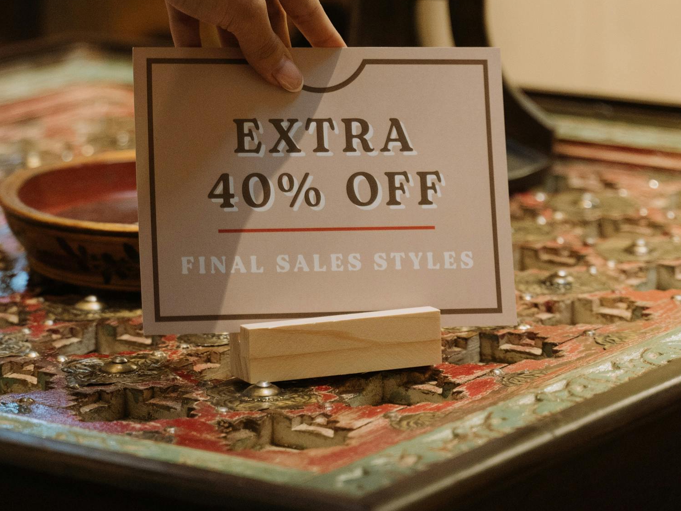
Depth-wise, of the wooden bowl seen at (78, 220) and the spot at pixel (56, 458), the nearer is the spot at pixel (56, 458).
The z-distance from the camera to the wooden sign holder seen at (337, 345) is 1.41 meters.
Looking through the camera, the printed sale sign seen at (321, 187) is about 1.43 meters away.
